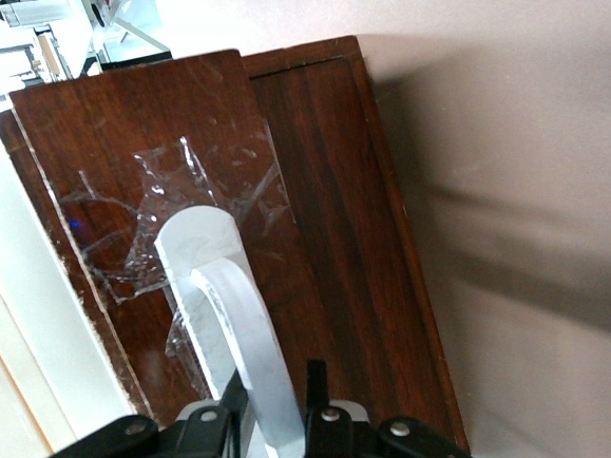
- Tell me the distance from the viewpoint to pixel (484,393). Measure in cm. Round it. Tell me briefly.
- The depth is 31 cm.
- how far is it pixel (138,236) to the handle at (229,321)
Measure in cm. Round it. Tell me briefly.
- About 6 cm apart.
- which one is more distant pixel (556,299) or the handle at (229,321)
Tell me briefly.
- Pixel (556,299) is farther.
